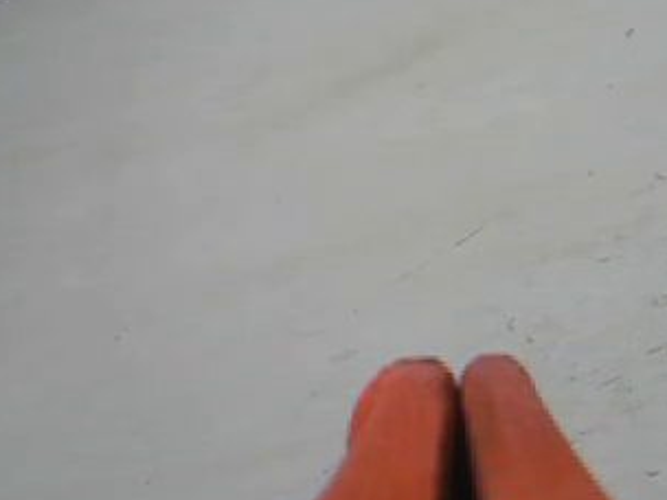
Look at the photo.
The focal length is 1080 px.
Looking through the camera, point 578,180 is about 15 inches away.
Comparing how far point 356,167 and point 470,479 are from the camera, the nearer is point 470,479.
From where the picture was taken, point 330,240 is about 16 inches away.
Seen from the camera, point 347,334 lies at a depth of 15 inches.
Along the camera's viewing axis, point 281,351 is 15 inches out.
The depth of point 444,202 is 16 inches.
